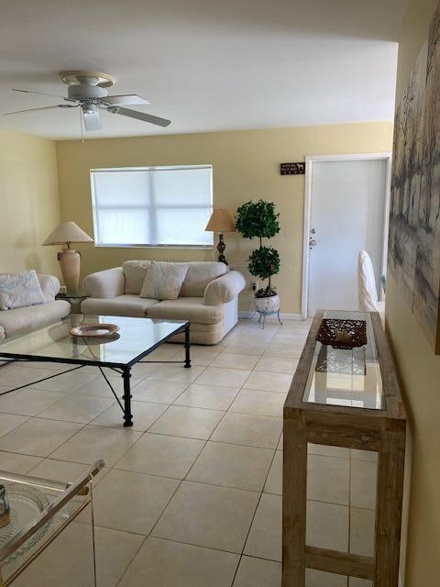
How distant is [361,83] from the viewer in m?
3.49

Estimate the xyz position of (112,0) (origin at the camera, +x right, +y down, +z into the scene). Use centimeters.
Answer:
(-49, -134, 207)

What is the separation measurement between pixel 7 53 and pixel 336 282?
4.10 meters

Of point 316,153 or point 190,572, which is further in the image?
point 316,153

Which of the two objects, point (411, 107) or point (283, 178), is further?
point (283, 178)

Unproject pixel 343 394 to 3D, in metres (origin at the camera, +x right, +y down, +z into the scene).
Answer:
(0.45, 0.37, 1.65)

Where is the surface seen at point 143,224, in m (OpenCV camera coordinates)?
(-1.03, -0.93, 6.07)

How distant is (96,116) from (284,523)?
3027mm

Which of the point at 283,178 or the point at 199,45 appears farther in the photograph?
the point at 283,178

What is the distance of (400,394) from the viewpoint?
1.63 m

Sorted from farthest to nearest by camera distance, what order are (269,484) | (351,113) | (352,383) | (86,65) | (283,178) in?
1. (283,178)
2. (351,113)
3. (86,65)
4. (269,484)
5. (352,383)

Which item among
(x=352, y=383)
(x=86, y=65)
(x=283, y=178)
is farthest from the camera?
(x=283, y=178)

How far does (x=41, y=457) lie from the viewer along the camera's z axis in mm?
2619

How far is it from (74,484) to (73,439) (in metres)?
1.40

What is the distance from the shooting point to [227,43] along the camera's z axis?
262 cm

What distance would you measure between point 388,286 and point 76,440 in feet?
7.01

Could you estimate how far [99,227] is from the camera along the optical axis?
6.30 m

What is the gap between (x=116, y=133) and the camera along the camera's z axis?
557cm

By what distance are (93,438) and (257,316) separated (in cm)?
333

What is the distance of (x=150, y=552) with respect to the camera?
6.22 feet

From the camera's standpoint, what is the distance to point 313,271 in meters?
5.56

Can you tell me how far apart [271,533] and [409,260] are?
134cm

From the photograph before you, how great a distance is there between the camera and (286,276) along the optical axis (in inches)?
222
